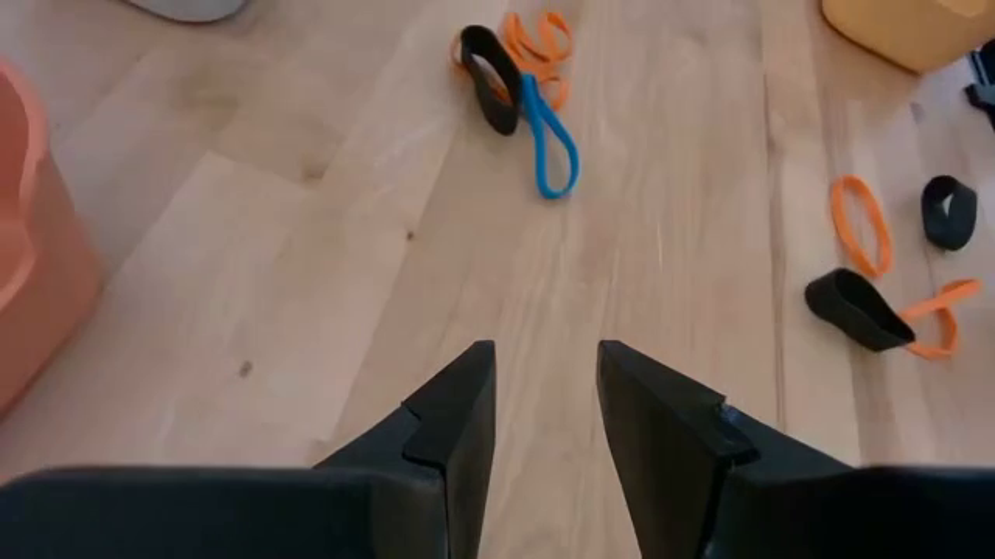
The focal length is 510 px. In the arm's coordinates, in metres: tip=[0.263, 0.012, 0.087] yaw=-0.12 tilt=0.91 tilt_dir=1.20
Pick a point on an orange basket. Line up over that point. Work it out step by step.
Orange basket: at (50, 269)
Going straight down, the gripper lands at: (454, 456)
Gap right in the picture ≈ -0.122 m
Gap up in the picture ≈ 0.033 m
Picture right, in the arm's axes = (cos(yaw), sin(yaw)) = (cos(-0.12), sin(-0.12)) = (0.993, -0.120)
Picture up, in the arm's axes = (-sin(yaw), cos(yaw)) = (0.120, 0.993)
Move = gap right × picture right + gap up × picture up = -0.122 × (0.993, -0.120) + 0.033 × (0.120, 0.993) = (-0.117, 0.047) m
Target = tip + move = (0.263, 0.012) + (-0.117, 0.047) = (0.146, 0.059) m
Length of the move = √((-0.117)² + 0.047²) = 0.126 m
Lined up to begin with (within 0.02 m)? 0.126 ≥ 0.02, so no
